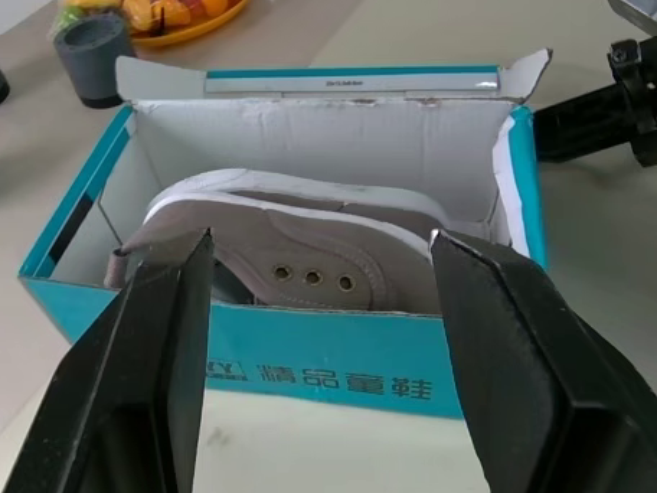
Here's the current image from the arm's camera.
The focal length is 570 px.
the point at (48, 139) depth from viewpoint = 46.1 centimeters.
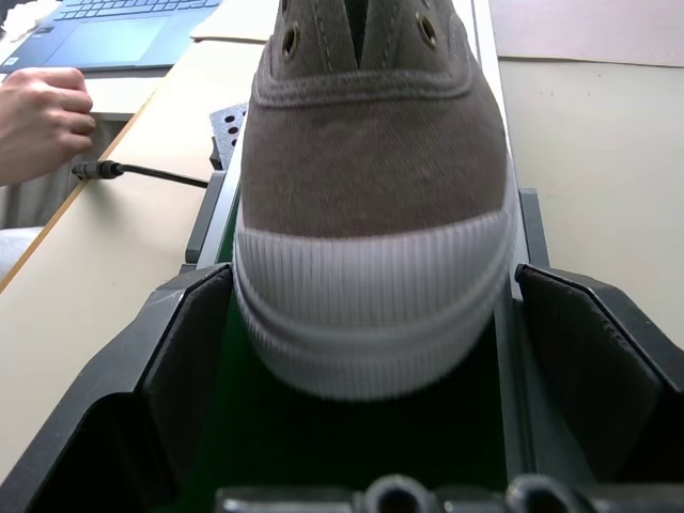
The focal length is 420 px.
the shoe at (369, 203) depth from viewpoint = 7.5 centimeters.
